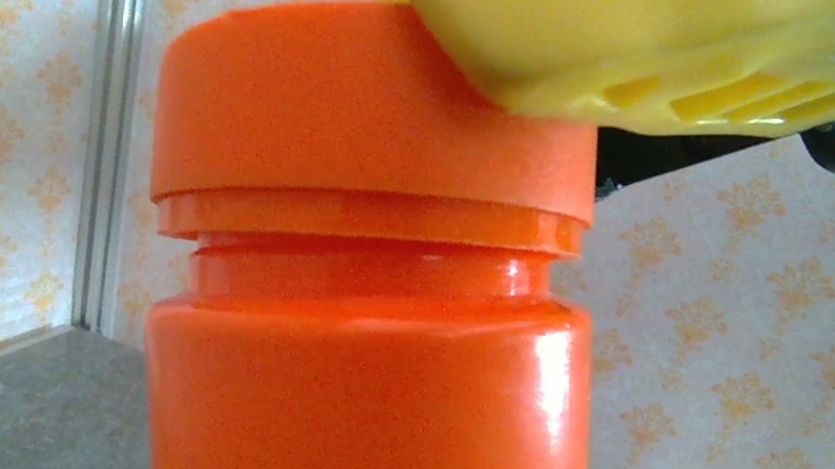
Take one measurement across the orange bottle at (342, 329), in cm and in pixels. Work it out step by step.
Actual span ≈ 4.5 cm
Edge pixels: (148, 326), (590, 335)
Apparent span = √((590 − 148)² + (335 − 326)²) = 442 px
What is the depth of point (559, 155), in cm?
5.5
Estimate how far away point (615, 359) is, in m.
0.606
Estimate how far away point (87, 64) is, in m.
0.641
